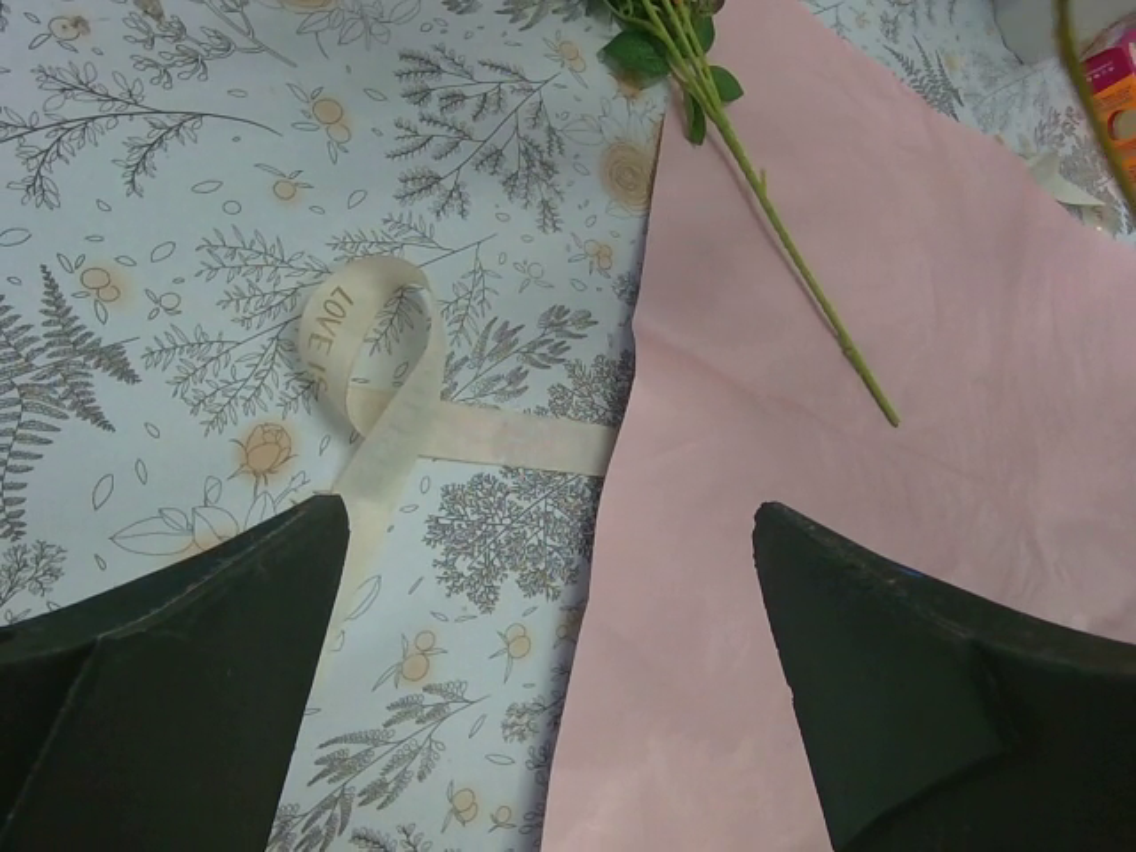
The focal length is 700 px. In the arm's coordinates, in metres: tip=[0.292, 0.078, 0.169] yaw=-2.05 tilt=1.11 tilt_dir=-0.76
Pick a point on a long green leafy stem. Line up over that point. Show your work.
Long green leafy stem: at (664, 43)
Going straight down, the gripper lands at: (369, 530)
Error right in the picture ≈ 0.143 m
Error up in the picture ≈ 0.264 m
Picture right, in the arm's axes = (cos(yaw), sin(yaw)) = (cos(-2.05), sin(-2.05)) = (-0.461, -0.887)
Picture up, in the arm's axes = (-sin(yaw), cos(yaw)) = (0.887, -0.461)
Move = error right · picture right + error up · picture up = 0.143 · (-0.461, -0.887) + 0.264 · (0.887, -0.461) = (0.168, -0.249) m
New position = tip + move = (0.292, 0.078) + (0.168, -0.249) = (0.460, -0.171) m
Length of the move = √(0.168² + (-0.249)²) = 0.300 m
Lined up to begin with (within 0.02 m)? 0.300 ≥ 0.02, so no
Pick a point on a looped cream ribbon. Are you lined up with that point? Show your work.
Looped cream ribbon: at (403, 425)
Going straight down, the gripper lands at: (369, 530)
Error right in the picture ≈ 0.009 m
Error up in the picture ≈ 0.042 m
Picture right, in the arm's axes = (cos(yaw), sin(yaw)) = (cos(-2.05), sin(-2.05)) = (-0.461, -0.887)
Picture up, in the arm's axes = (-sin(yaw), cos(yaw)) = (0.887, -0.461)
Move = error right · picture right + error up · picture up = 0.009 · (-0.461, -0.887) + 0.042 · (0.887, -0.461) = (0.033, -0.027) m
New position = tip + move = (0.292, 0.078) + (0.033, -0.027) = (0.325, 0.051) m
Length of the move = √(0.033² + (-0.027)²) = 0.043 m
Lined up (within 0.02 m)? 0.043 ≥ 0.02, so no
